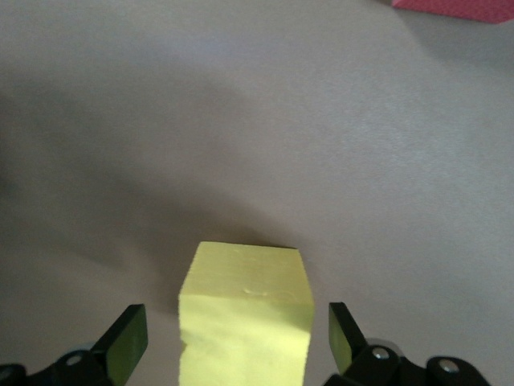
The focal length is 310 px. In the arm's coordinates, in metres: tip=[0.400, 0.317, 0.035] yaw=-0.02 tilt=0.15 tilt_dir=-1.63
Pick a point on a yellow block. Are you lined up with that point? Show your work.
Yellow block: at (245, 313)
Spot straight below the gripper: (238, 307)
Gap right in the picture ≈ 0.004 m
Gap up in the picture ≈ 0.011 m
Picture right, in the arm's axes = (cos(yaw), sin(yaw)) = (cos(-0.02), sin(-0.02)) = (1.000, -0.020)
Picture up, in the arm's axes = (-sin(yaw), cos(yaw)) = (0.020, 1.000)
Move = gap right × picture right + gap up × picture up = 0.004 × (1.000, -0.020) + 0.011 × (0.020, 1.000) = (0.004, 0.011) m
Target = tip + move = (0.400, 0.317) + (0.004, 0.011) = (0.404, 0.328) m
Length of the move = √(0.004² + 0.011²) = 0.012 m
Lined up (within 0.02 m)? 0.012 < 0.02, so yes
